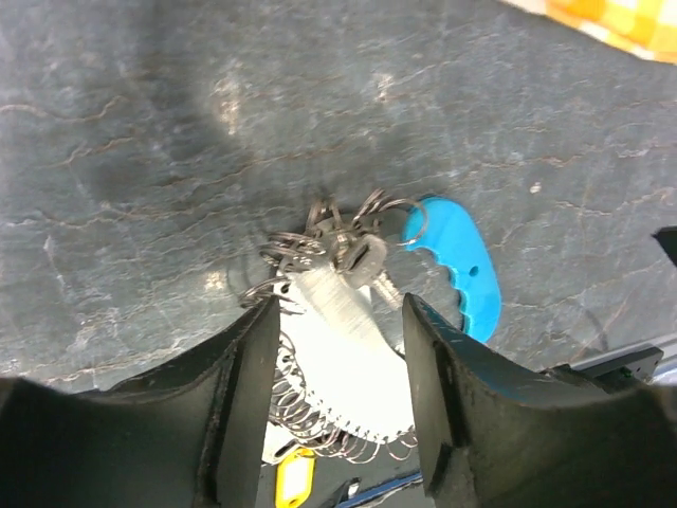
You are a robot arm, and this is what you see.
Picture this frame reflected across its horizontal center line. On which side of the turquoise grip at (452,238), right or left, does the yellow tag at (294,470) land? Left
Suppose a robot must pull the turquoise grip at (452,238), not push it, so it ends up further off-centre in the image. Which side of the turquoise grip at (452,238) should the gripper hold, right or left? Right
